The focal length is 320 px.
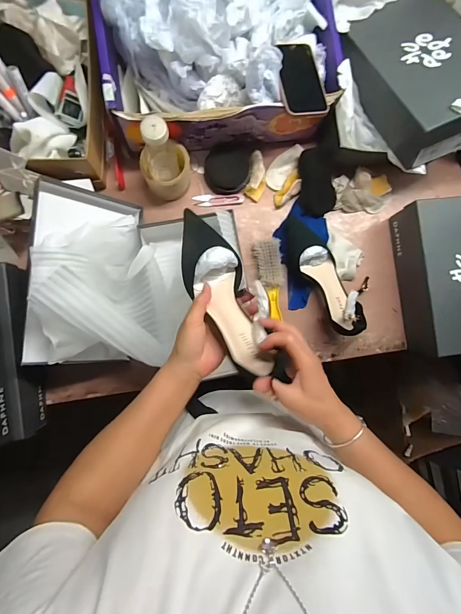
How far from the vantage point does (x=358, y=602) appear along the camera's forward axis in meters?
0.196

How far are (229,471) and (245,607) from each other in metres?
0.101

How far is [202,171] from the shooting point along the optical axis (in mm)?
681

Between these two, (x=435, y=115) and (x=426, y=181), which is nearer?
(x=435, y=115)

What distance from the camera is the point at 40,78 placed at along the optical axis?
1.811 feet

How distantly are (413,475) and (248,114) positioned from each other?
0.597 m

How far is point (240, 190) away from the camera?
2.205 feet

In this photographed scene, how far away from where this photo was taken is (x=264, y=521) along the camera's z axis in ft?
0.827

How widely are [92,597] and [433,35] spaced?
2.833 feet

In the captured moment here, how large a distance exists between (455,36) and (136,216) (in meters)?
0.639

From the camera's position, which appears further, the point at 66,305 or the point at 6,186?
the point at 6,186

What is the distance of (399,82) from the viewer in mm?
551

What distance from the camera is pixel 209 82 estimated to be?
563 millimetres

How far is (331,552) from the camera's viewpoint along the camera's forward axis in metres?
0.223

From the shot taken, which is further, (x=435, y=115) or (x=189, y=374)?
(x=435, y=115)

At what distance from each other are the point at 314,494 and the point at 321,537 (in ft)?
0.116

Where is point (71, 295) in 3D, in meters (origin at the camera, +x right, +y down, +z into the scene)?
(-0.233, -0.017, 0.475)

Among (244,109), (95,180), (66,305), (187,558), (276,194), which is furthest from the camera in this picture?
(276,194)

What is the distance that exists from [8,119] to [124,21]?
25.1 centimetres

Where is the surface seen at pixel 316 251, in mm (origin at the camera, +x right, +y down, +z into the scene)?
(165, -106, 625)

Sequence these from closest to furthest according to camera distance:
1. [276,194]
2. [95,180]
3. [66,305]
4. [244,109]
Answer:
1. [66,305]
2. [244,109]
3. [95,180]
4. [276,194]

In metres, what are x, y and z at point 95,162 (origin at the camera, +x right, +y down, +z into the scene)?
(-0.246, -0.262, 0.590)

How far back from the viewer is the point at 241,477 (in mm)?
286
